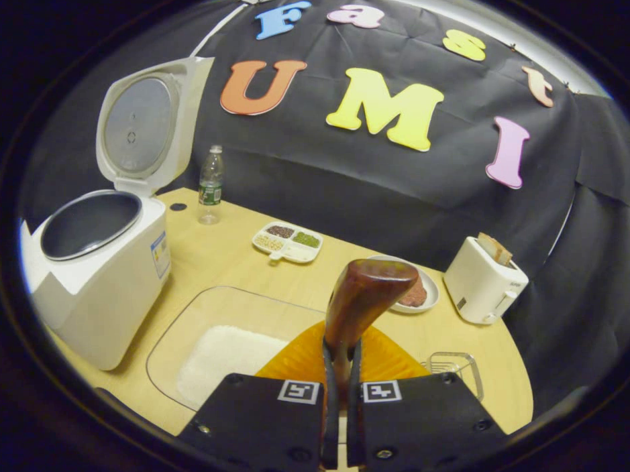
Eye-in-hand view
The distance of the tabletop at (227, 261) from the surface at (243, 237) is about 0.12 m.
Between the surface at (408, 281) and the tabletop at (227, 261), the nearer to the camera turns out to be the surface at (408, 281).
Checking the surface at (355, 100) against the surface at (208, 256), the one with less depth is the surface at (208, 256).
Between the surface at (496, 247) and the surface at (235, 192), the nearer to the camera turns out to be the surface at (496, 247).
Depth-wise, of the surface at (410, 348) and the surface at (243, 237), the nearer is the surface at (410, 348).
In the real scene, the surface at (235, 192) and the surface at (496, 247) are separated by 0.84 m, point to point.
